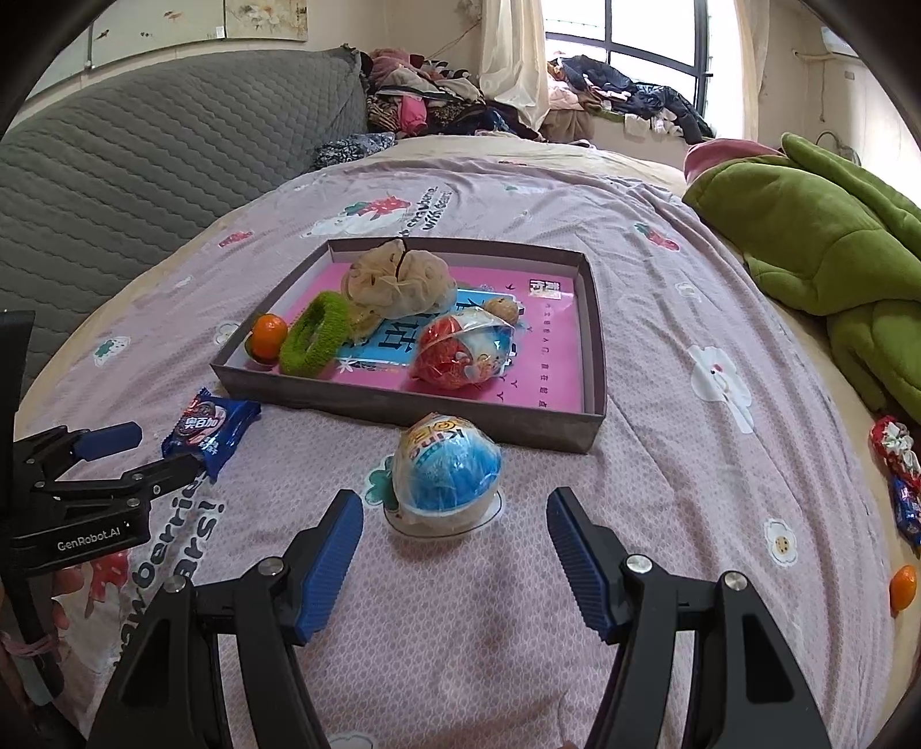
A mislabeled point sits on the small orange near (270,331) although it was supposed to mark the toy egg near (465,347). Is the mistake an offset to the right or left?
left
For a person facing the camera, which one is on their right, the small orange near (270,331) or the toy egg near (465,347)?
the small orange
